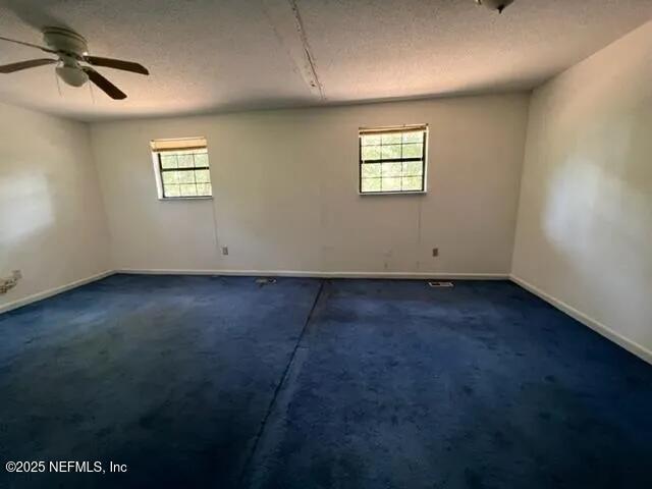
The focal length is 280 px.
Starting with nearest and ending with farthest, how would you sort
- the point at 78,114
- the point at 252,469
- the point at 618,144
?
the point at 252,469 < the point at 618,144 < the point at 78,114

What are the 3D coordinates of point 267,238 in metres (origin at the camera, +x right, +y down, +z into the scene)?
(-0.91, -0.09, 4.32)

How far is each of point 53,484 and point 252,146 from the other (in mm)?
3832

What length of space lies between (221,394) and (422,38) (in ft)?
9.80

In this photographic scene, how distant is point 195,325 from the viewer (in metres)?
2.83

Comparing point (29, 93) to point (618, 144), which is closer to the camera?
point (618, 144)

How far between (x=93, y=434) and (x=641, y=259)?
3859 mm

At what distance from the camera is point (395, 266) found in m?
4.12

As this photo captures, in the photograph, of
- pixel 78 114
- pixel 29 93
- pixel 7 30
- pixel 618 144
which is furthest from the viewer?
pixel 78 114

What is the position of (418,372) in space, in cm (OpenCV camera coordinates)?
(67, 93, 202)

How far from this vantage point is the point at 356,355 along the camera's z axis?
2.25 metres

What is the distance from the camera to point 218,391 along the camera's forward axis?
185cm

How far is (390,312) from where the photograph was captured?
9.92 ft

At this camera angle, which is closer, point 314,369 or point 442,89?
point 314,369

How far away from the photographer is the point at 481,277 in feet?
13.1

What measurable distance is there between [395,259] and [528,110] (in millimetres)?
2522

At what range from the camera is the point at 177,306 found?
3334 millimetres

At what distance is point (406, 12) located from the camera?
1853 millimetres

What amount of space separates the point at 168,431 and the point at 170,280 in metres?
3.25

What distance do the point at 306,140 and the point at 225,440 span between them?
3588 millimetres

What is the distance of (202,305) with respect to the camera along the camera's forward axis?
3346 mm

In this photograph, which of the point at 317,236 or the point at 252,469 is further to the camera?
the point at 317,236

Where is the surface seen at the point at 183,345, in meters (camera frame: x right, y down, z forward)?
(-1.25, 0.89, 2.44)
